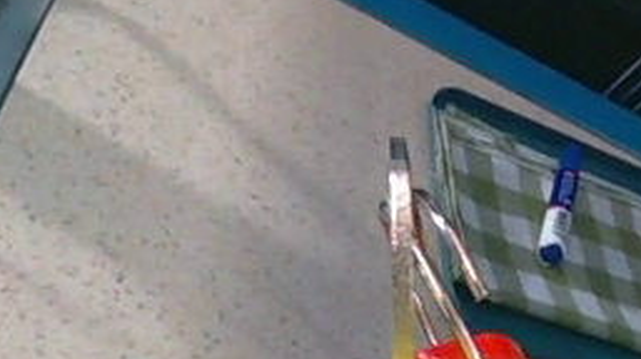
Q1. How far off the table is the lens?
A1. The camera is at 41.3cm.

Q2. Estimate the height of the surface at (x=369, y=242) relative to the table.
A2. It's 0.0cm up.

